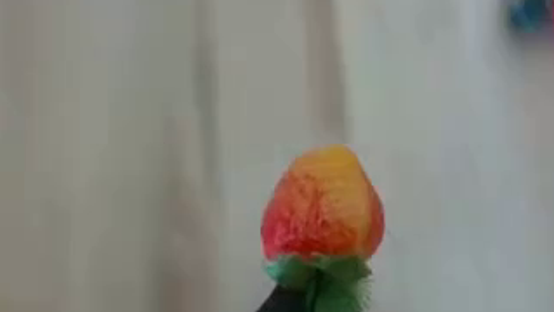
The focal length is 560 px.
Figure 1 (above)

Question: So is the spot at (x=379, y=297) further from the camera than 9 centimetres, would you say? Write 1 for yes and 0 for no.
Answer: 1

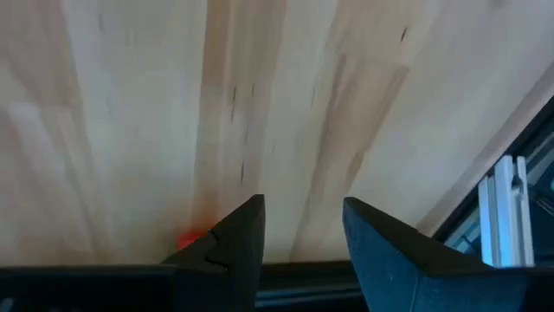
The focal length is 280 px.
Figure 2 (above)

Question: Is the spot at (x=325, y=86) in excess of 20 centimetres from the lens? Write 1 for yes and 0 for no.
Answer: 0

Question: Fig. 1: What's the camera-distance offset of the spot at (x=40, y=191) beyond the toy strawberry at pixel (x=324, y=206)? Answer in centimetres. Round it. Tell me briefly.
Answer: 9 centimetres behind.

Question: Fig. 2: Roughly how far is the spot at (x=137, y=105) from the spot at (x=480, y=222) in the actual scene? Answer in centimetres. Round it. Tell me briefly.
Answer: I get 22 centimetres.

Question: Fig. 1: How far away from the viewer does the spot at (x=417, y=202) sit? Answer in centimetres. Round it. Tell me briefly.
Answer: That's 16 centimetres.

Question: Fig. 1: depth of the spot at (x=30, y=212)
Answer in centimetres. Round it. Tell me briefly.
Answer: Maybe 18 centimetres.

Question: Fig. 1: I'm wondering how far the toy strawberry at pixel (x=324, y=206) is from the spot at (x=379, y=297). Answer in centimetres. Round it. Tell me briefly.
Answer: It comes to 7 centimetres.

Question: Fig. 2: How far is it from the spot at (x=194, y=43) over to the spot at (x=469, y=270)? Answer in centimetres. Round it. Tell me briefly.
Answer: I'd say 10 centimetres.

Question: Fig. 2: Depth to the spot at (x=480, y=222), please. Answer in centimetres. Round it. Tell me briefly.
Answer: Roughly 19 centimetres.

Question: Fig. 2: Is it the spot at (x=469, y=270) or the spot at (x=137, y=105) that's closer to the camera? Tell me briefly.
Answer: The spot at (x=469, y=270) is the nearer one.

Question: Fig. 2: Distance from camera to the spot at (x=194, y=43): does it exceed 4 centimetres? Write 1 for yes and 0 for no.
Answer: 1

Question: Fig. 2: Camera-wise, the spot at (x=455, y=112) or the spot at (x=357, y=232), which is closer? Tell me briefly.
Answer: Should be the spot at (x=357, y=232).

